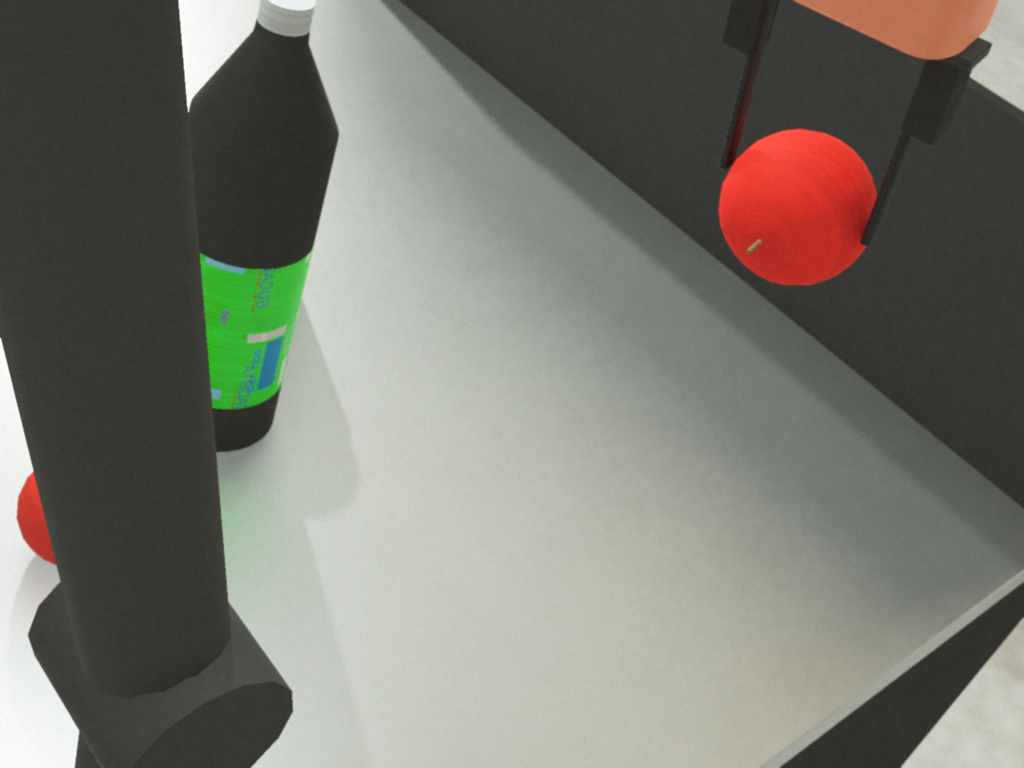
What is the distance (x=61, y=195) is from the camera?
0.318 meters

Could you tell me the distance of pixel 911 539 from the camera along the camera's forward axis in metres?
1.025

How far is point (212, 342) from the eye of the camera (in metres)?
0.822

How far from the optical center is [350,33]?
1.408m

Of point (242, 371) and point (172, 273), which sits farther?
point (242, 371)

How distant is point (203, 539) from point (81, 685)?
10.7 cm

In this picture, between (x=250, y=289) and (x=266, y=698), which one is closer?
(x=266, y=698)

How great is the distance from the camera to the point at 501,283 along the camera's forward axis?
44.54 inches

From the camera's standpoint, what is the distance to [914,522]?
1.042 meters

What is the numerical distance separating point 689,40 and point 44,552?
2.509 feet

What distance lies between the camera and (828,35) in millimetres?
1116

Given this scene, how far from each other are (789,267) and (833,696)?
0.381 metres

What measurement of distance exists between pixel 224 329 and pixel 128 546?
40.4cm

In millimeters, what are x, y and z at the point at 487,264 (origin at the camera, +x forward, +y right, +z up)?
(1147, -21, 105)

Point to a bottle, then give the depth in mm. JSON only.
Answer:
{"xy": [258, 210], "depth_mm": 762}

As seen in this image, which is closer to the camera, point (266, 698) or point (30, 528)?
point (266, 698)

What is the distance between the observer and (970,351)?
109.6 cm

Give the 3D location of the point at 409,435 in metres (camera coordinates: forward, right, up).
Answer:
(0.951, -0.074, -0.037)
